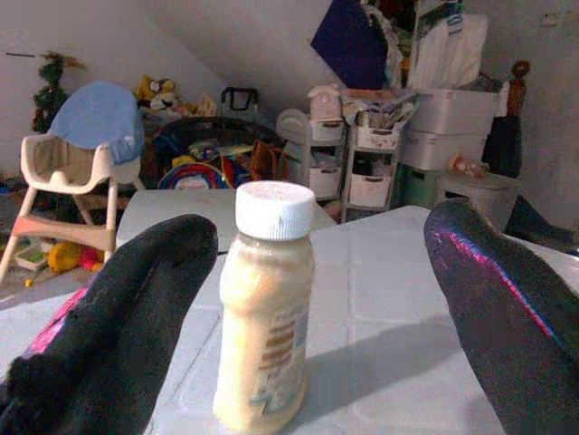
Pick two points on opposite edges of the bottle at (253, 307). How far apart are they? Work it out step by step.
Physical size ≈ 4.4 cm
Edges: (222, 305), (308, 311)
Size in the image = sqrt((308 - 222)^2 + (311 - 305)^2) = 86 px
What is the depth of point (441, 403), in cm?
23.8
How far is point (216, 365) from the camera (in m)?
0.255
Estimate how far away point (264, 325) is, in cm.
17.5
